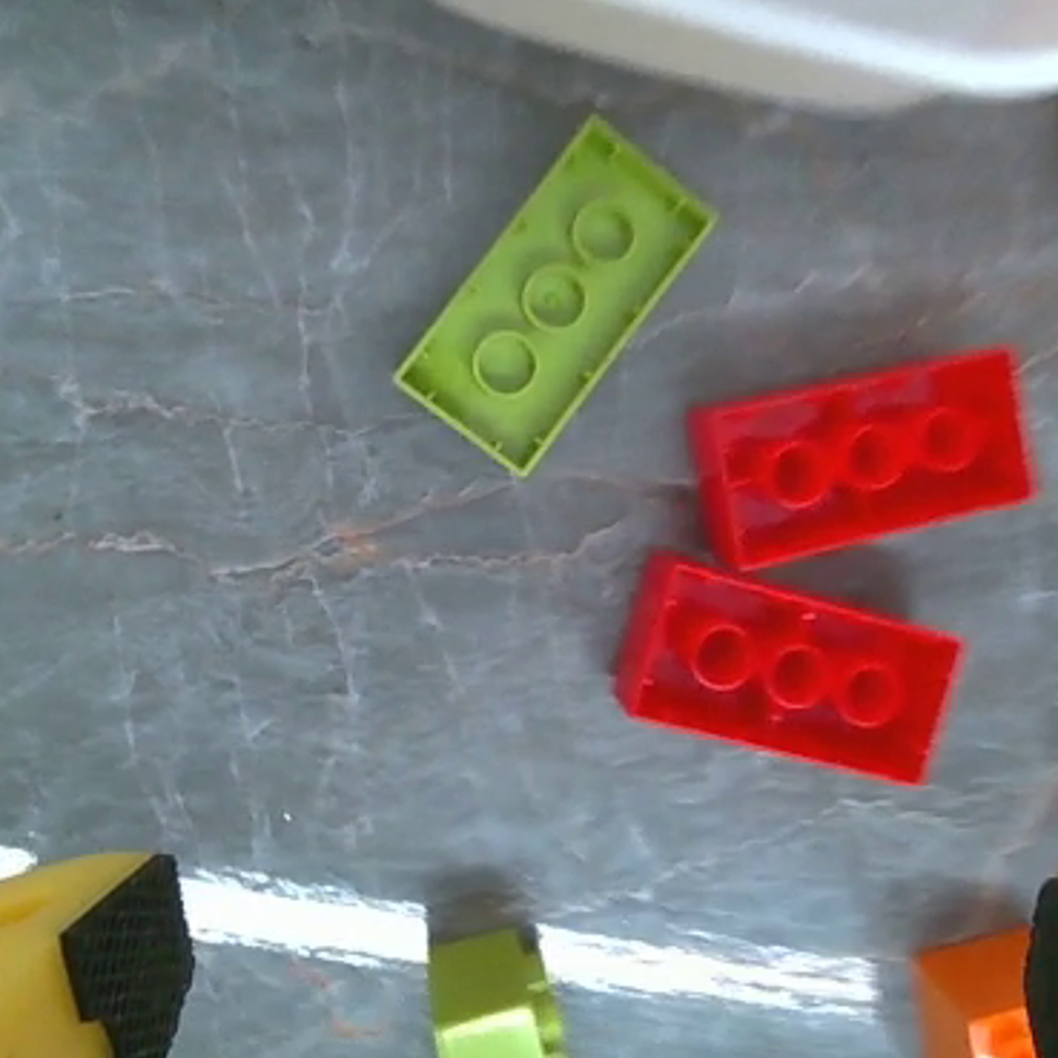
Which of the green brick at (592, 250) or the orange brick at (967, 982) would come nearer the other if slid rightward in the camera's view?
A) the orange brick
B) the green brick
B
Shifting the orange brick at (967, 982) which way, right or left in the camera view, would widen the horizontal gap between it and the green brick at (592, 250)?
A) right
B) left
A
